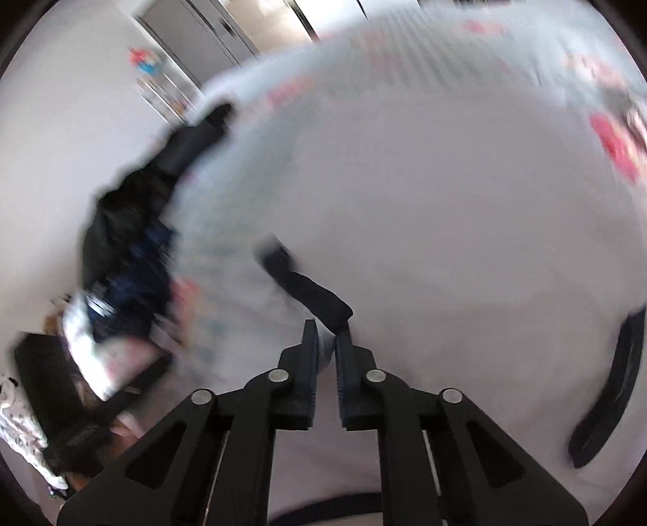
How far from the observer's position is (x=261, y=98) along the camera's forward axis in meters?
0.562

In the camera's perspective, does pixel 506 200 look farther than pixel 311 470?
Yes

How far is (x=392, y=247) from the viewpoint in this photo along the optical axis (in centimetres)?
18.0

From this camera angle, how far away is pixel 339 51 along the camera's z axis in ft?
1.780

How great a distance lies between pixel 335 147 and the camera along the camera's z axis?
11.07 inches

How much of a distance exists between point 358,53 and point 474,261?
63.2 centimetres

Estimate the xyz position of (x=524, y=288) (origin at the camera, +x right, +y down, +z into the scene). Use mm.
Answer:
(129, 16, 119)

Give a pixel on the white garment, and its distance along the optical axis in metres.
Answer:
(445, 243), 0.162 metres

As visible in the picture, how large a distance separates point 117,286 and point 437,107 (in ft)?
1.815

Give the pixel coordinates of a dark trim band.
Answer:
(320, 295)

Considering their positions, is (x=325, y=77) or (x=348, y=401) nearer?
(x=348, y=401)

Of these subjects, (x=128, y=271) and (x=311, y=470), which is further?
(x=128, y=271)

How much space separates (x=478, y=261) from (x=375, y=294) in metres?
0.075

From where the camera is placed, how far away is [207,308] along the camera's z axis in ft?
0.772

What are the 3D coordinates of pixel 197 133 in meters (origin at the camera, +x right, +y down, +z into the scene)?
(-0.260, -0.271, 0.421)

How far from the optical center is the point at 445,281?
0.148m

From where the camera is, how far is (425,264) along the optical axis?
16.1 cm

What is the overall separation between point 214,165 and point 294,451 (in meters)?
0.496

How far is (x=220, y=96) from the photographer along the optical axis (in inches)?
30.90
